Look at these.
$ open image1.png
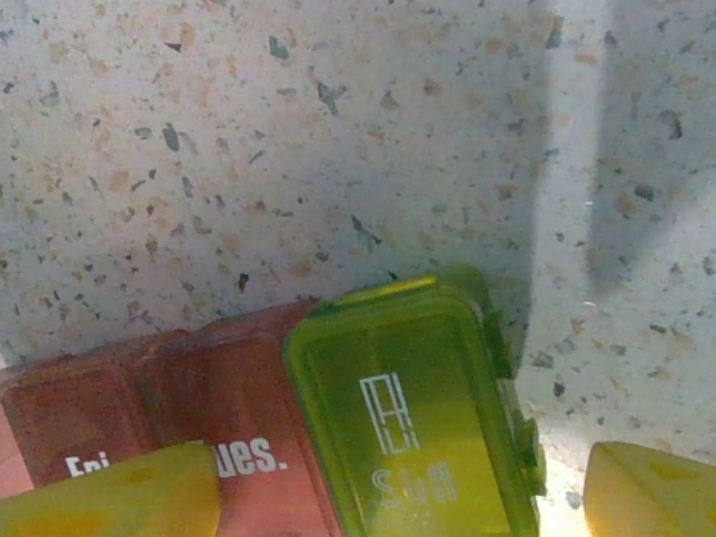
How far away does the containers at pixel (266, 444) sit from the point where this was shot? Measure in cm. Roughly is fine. 9 centimeters
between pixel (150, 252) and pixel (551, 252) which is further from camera pixel (150, 252)
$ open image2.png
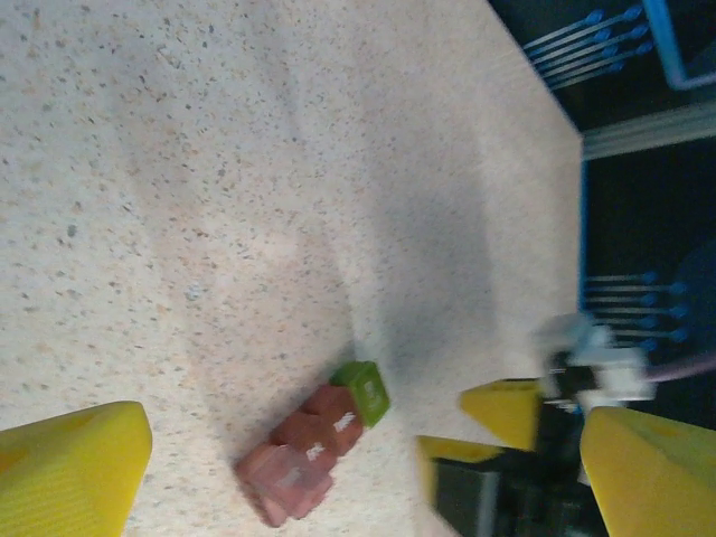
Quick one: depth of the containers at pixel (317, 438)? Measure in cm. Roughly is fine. 26 centimeters
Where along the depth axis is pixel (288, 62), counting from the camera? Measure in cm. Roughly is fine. 29 centimeters
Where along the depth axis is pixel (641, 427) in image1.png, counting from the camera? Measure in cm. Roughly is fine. 10 centimeters
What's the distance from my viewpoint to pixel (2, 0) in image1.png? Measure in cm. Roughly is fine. 12 centimeters
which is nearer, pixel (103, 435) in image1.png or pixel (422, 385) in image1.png pixel (422, 385) in image1.png
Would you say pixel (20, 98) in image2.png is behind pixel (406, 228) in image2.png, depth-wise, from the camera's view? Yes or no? no
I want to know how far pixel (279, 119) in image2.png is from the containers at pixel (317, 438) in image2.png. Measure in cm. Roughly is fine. 20 centimeters
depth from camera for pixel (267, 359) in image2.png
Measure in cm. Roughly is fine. 27 centimeters
